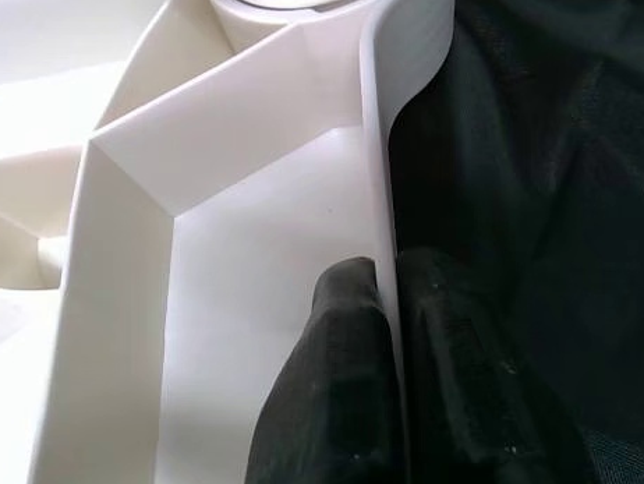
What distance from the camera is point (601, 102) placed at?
0.416 ft

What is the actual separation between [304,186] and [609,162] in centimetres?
7.1

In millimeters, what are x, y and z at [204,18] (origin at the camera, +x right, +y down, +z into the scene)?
(-31, -59, 151)

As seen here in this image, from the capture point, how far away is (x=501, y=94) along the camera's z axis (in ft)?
0.434

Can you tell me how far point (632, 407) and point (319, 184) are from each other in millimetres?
83

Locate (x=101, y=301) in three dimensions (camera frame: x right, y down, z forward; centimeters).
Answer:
(-4.6, 1.2, 12.0)

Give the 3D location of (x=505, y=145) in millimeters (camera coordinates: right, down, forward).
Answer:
(41, -22, 127)

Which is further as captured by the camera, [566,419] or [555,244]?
[555,244]

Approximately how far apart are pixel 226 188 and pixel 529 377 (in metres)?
0.106

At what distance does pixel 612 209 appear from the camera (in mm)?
117

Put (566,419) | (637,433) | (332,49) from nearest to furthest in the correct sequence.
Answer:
(566,419)
(637,433)
(332,49)

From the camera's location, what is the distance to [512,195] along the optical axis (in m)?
0.122

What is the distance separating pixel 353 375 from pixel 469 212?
7.1 cm

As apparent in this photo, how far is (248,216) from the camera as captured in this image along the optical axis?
146 millimetres

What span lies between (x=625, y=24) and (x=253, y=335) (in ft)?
0.387

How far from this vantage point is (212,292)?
138 mm

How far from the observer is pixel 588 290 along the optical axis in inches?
4.35

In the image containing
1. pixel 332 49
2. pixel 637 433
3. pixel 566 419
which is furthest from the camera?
pixel 332 49

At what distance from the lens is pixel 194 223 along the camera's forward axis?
150 millimetres

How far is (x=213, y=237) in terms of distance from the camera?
5.77 inches

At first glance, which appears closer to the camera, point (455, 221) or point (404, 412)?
point (404, 412)

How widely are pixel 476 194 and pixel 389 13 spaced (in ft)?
0.139

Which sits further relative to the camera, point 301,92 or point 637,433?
point 301,92
